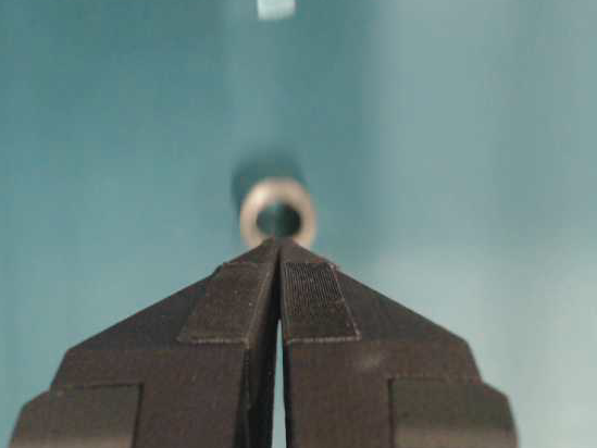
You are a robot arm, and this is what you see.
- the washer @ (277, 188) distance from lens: 0.210 m.
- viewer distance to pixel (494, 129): 0.218 m.
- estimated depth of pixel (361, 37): 0.213 m.
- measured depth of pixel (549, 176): 0.221 m.
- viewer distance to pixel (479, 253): 0.224 m.
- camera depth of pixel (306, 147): 0.217 m.
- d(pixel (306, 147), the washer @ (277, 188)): 0.018 m.
